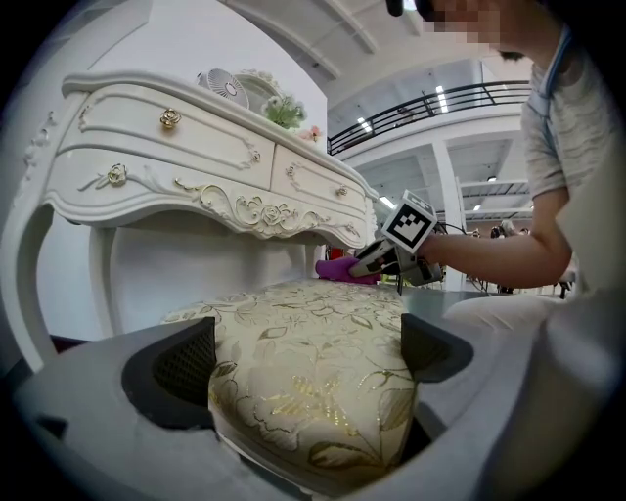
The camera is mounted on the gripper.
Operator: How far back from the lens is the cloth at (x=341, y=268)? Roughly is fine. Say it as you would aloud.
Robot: three hundred eighteen millimetres
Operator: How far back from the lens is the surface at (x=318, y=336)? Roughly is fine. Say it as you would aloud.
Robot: one hundred two millimetres
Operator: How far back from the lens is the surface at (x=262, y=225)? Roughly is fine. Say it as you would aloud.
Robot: two hundred sixty-one millimetres
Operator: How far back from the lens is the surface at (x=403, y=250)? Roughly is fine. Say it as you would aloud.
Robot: two hundred eighteen millimetres
